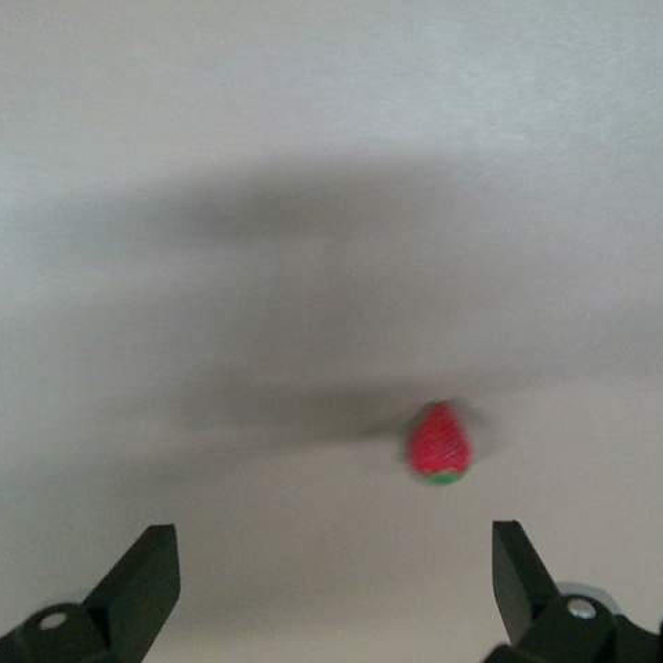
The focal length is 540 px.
Input: So how far away from us is the red strawberry in this picture?
Output: 24.5cm
Input: Horizontal alignment with the red strawberry requires moving which way, left or right?
Output: right
